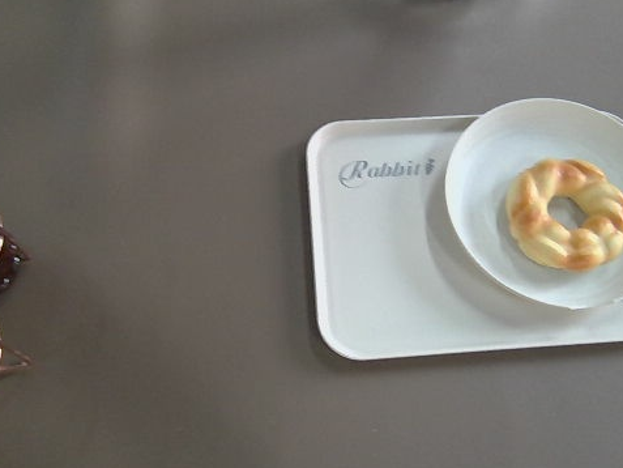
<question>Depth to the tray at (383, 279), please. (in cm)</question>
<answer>50.1 centimeters.</answer>
